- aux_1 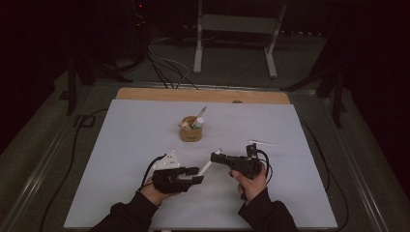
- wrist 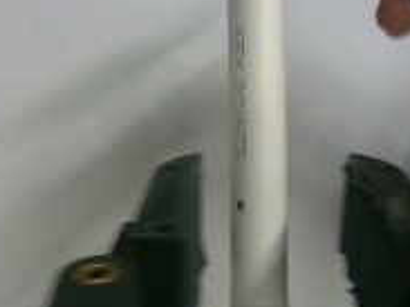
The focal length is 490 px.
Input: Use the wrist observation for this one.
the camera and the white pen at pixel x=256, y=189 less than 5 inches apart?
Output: yes
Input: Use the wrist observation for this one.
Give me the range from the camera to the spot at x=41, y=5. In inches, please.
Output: About 12.5 inches from the camera.
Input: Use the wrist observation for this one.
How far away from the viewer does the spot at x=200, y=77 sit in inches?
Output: Approximately 11.9 inches.
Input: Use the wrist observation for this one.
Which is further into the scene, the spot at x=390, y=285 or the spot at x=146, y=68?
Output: The farther one is the spot at x=146, y=68.
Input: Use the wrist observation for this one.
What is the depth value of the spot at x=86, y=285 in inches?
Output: It's roughly 2.7 inches from the lens.
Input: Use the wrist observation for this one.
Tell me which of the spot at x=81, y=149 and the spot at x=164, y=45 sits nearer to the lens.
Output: Looks like the spot at x=81, y=149.
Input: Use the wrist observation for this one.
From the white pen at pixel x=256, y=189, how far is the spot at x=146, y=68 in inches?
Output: About 8.0 inches apart.
